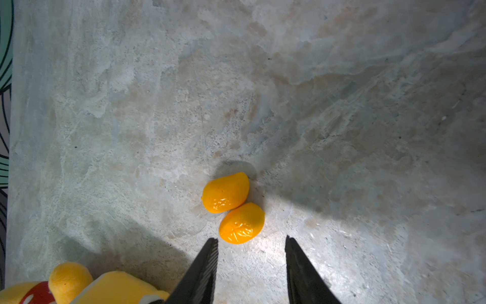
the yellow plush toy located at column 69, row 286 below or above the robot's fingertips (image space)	below
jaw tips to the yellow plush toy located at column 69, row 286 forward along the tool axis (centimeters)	3
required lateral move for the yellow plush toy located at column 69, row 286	left
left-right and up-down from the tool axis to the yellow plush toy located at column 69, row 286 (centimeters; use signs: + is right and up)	(-17, -9)
